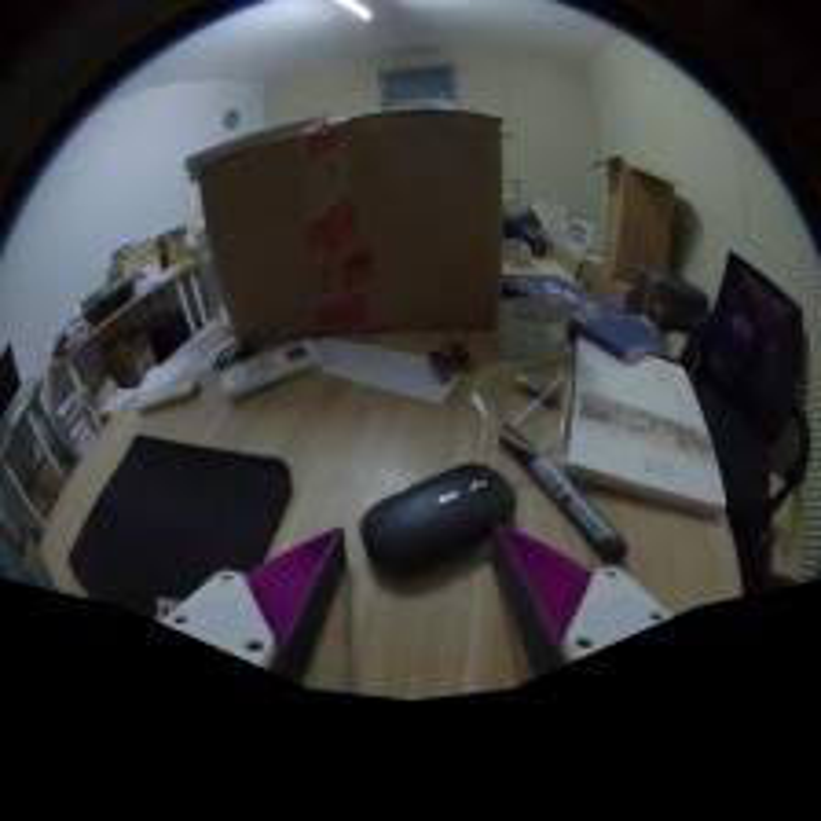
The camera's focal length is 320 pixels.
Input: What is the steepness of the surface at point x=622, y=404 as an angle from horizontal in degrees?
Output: 1°
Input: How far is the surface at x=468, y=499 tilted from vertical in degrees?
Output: 74°
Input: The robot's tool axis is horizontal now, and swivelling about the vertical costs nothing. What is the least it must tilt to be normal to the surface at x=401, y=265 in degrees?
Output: 1°
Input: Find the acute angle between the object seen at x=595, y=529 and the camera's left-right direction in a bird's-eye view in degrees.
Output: 65°
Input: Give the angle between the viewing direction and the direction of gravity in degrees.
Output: 51°
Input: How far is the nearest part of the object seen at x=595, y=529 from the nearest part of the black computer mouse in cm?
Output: 3.8cm
